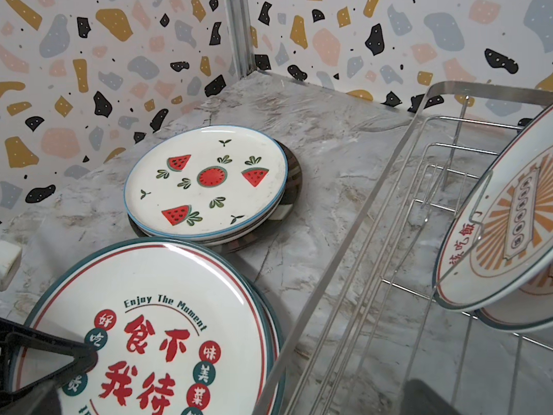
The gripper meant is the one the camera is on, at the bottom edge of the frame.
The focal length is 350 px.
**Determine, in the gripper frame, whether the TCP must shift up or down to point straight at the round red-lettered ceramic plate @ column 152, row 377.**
down

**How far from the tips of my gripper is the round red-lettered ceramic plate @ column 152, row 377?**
0.228 metres

